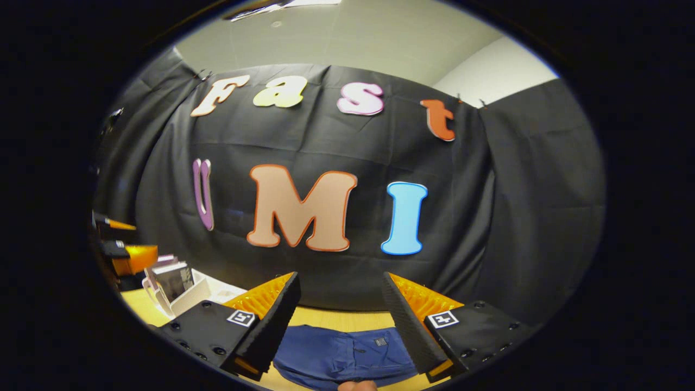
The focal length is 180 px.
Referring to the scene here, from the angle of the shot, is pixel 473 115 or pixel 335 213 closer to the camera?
pixel 335 213

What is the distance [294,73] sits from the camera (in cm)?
56.9

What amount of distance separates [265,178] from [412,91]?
2.736ft

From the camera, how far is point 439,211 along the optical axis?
0.628 meters

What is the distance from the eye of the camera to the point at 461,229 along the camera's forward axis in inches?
24.70

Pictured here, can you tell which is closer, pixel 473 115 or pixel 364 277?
pixel 364 277

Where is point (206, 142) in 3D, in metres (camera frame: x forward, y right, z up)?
(0.501, -0.585, 0.276)

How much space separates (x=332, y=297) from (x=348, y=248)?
0.235m

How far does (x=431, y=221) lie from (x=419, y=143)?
0.362 metres

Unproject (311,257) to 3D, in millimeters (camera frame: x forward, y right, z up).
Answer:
(545, -118, -214)

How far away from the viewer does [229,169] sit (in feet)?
1.700

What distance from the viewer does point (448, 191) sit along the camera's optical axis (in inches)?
25.42

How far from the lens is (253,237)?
51.7cm

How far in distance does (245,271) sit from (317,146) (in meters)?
0.585

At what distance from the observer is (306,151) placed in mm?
569

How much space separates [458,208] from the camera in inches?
24.95
